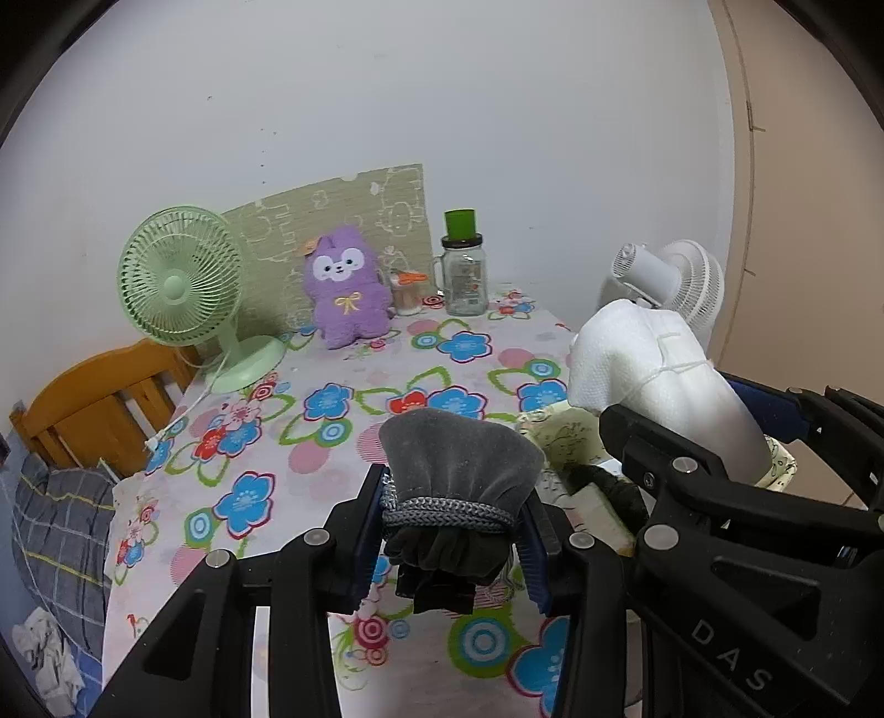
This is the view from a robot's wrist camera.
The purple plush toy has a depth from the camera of 0.53m.
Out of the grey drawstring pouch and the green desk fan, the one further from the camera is the green desk fan.
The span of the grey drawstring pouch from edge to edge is 0.04m.
